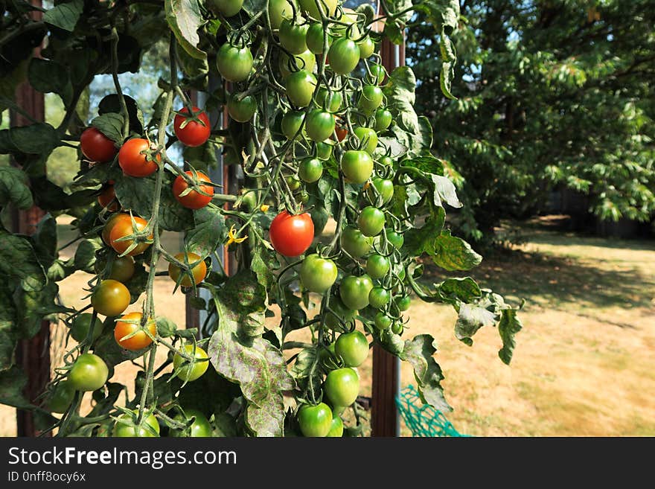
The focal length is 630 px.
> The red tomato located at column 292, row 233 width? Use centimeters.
~3.3 centimeters
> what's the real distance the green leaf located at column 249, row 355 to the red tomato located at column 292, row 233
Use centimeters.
~9.0 centimeters
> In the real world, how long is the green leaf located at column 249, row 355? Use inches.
~4.4 inches
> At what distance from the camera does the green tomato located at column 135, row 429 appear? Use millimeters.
~381 millimeters
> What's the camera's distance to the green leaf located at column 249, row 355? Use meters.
~0.429 meters
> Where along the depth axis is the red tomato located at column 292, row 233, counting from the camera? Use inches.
~17.5 inches
